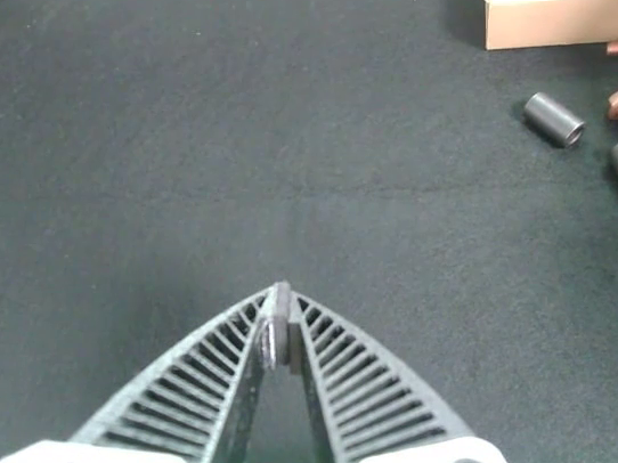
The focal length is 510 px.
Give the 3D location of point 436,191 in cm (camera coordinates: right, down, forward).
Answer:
(7.7, -2.5, 31.1)

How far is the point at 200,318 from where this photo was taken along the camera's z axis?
1.027ft

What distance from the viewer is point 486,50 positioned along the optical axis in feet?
1.155

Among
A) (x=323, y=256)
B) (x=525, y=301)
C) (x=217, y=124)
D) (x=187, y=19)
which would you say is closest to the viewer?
(x=525, y=301)

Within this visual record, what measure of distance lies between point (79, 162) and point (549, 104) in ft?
1.102

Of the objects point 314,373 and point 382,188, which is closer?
point 314,373

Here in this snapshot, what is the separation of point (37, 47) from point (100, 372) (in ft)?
1.128

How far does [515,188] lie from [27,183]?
357 mm

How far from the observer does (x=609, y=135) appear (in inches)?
11.73

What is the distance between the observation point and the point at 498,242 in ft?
0.935

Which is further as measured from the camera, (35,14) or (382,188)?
(35,14)

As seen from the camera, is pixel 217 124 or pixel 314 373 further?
pixel 217 124

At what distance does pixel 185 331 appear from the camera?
31.1cm

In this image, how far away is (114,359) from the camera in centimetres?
31.5

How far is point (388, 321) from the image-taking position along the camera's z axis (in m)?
0.281

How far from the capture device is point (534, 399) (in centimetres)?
24.3

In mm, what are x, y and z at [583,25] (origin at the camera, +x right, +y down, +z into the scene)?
(172, -129, 320)

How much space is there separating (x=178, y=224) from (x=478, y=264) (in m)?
0.196

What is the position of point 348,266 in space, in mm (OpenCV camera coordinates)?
(23, 21, 303)

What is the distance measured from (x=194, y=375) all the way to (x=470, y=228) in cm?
22.8

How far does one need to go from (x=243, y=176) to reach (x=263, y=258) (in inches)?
2.66

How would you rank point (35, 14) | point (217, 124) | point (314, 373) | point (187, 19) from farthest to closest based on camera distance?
point (35, 14) > point (187, 19) > point (217, 124) > point (314, 373)

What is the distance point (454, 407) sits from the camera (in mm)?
252
